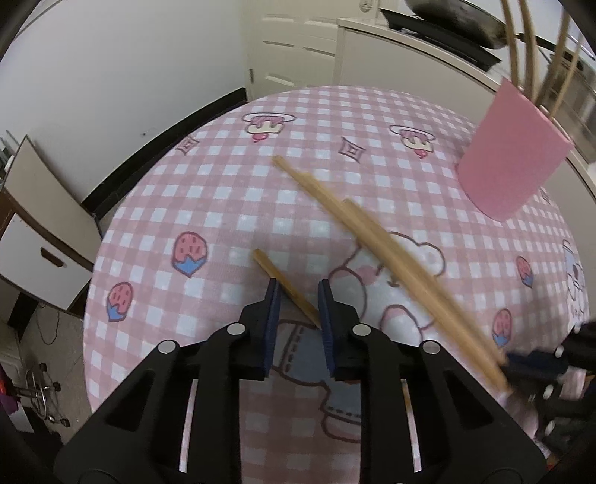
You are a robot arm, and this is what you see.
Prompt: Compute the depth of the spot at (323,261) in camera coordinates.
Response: 137 millimeters from the camera.

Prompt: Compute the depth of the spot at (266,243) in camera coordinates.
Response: 142 millimeters from the camera.

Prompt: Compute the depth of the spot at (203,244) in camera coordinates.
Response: 140 millimeters from the camera.

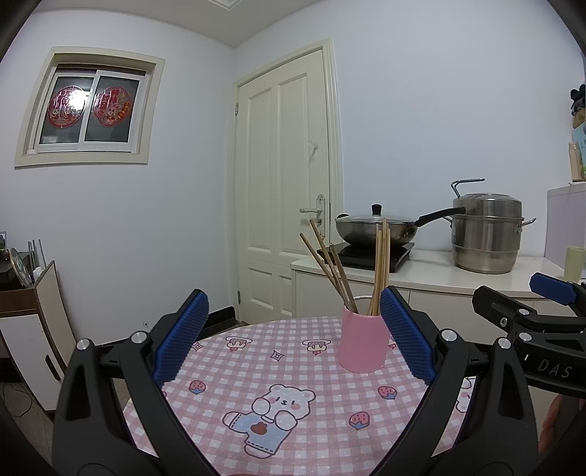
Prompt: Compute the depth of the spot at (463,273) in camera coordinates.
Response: 525 millimeters from the camera.

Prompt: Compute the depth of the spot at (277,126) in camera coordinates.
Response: 1394 millimeters from the camera.

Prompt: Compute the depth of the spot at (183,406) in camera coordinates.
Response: 202 millimeters from the camera.

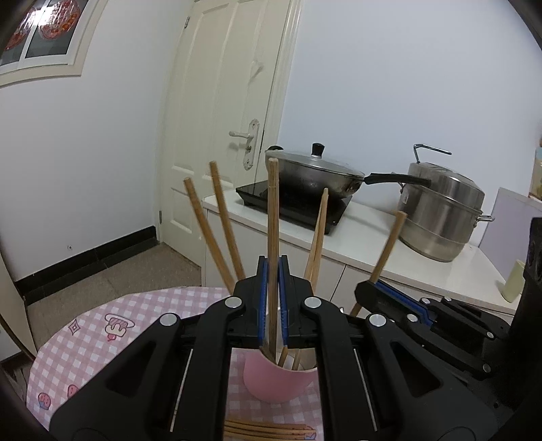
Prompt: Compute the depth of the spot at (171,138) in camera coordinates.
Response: 1236 millimeters from the camera.

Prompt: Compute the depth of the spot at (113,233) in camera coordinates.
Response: 1204 millimeters from the camera.

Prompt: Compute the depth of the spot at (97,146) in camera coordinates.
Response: 919 millimeters from the camera.

